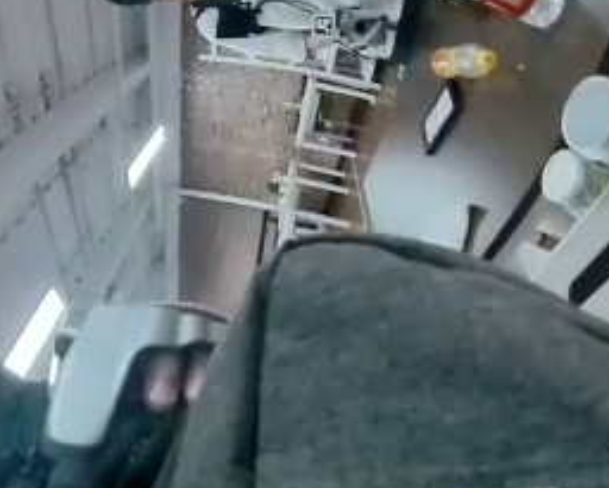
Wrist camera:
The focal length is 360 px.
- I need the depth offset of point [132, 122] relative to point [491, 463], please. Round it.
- 3.6 meters
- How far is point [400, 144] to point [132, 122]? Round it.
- 3.4 meters
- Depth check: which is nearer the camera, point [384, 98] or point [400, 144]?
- Point [400, 144]
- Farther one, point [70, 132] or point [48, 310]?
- Point [70, 132]
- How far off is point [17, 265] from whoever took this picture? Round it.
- 2.1 meters
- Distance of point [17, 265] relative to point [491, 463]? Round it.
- 3.0 meters
